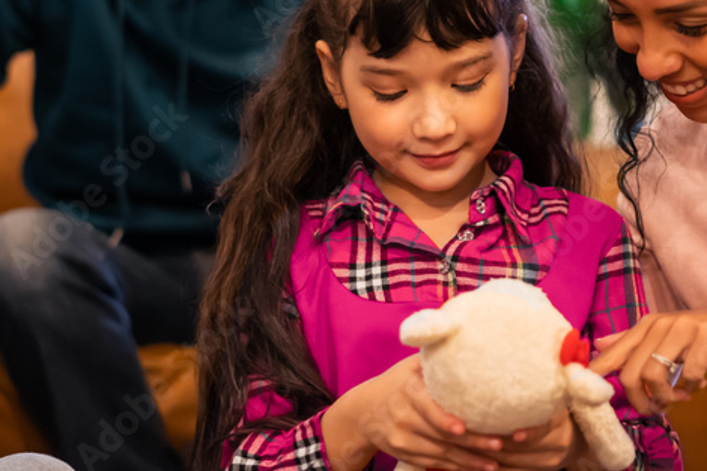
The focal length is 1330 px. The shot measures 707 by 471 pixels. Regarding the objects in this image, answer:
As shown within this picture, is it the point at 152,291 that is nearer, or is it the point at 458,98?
the point at 458,98

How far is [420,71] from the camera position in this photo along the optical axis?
3.90 ft

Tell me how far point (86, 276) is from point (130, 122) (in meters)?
0.33

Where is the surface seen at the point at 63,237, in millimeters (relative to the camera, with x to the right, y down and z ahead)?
(-446, 3, 2031)

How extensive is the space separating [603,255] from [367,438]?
299 mm

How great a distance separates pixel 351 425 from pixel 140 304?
103 centimetres

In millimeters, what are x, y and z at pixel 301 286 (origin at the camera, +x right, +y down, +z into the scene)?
(-50, 49, 1273)

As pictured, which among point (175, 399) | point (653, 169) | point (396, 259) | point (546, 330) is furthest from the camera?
point (175, 399)

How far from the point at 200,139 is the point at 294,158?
92 cm

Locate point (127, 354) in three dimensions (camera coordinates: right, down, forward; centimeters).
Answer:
(-34, 18, 199)

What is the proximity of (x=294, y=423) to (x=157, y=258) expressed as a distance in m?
1.01

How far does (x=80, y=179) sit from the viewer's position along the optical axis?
2247mm

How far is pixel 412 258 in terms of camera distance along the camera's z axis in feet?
4.08

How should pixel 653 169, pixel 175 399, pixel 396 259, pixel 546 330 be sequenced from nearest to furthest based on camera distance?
pixel 546 330 < pixel 396 259 < pixel 653 169 < pixel 175 399

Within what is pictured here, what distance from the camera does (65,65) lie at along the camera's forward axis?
2.29 m

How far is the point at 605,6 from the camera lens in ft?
4.75

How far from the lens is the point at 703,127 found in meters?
1.46

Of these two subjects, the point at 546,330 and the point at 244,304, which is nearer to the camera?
the point at 546,330

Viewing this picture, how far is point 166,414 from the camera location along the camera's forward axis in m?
2.04

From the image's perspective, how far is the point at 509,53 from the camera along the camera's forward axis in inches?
49.7

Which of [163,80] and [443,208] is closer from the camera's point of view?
[443,208]

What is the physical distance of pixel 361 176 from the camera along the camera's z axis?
129cm

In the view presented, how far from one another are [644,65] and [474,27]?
0.18 metres
